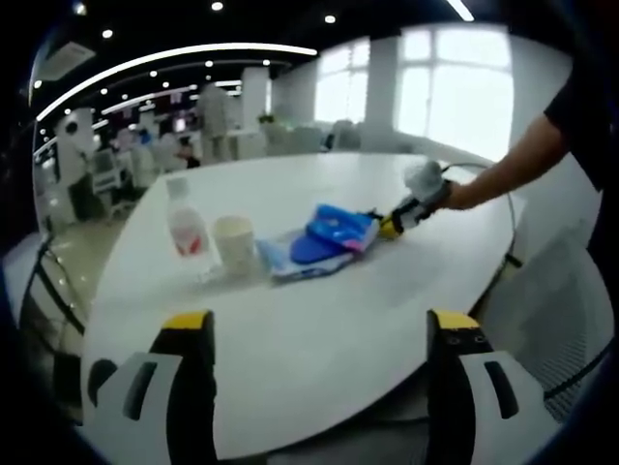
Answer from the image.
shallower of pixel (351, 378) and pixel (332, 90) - Pixel (351, 378).
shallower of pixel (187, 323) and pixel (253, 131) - Pixel (187, 323).
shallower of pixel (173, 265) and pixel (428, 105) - Pixel (173, 265).
